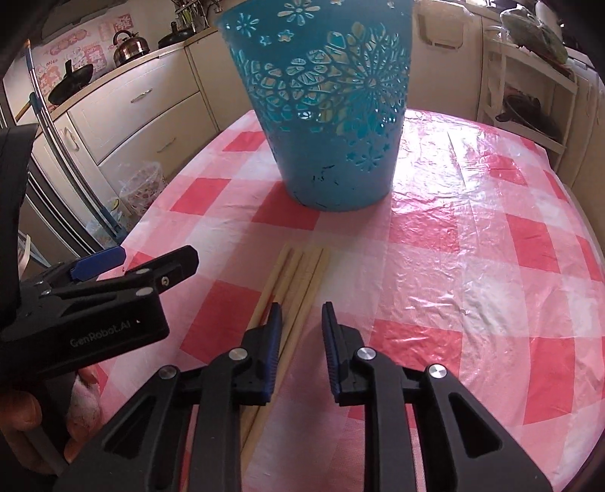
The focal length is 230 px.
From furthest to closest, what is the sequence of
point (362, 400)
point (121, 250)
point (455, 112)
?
1. point (455, 112)
2. point (121, 250)
3. point (362, 400)

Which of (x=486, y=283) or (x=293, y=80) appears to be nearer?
(x=293, y=80)

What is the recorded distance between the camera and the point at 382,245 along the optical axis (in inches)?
5.95

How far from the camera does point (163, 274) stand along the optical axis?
98 millimetres

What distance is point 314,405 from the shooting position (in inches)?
3.88

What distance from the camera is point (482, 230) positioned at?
0.462ft

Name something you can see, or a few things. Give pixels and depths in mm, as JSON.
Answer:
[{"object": "table", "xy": [473, 265], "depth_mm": 127}, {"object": "blue basket", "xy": [325, 110], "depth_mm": 108}]

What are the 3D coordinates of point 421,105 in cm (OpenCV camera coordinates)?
(51.7, -64.3, 76.0)

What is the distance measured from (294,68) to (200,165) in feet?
0.702

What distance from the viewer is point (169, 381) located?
0.060m

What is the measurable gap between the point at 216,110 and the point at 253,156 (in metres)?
1.284

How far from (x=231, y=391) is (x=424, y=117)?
0.377 m

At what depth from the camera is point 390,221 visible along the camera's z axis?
16.3 cm

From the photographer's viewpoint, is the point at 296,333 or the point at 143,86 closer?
the point at 296,333

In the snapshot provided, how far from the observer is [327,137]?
124 mm

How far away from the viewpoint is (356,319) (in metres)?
0.124

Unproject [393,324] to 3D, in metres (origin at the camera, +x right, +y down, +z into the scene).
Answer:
(0.050, 0.039, 0.118)
